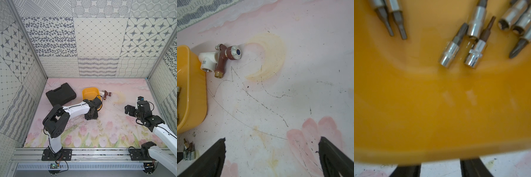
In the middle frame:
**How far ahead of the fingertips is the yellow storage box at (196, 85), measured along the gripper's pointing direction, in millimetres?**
181

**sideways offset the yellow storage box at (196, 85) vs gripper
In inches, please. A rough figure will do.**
left 8

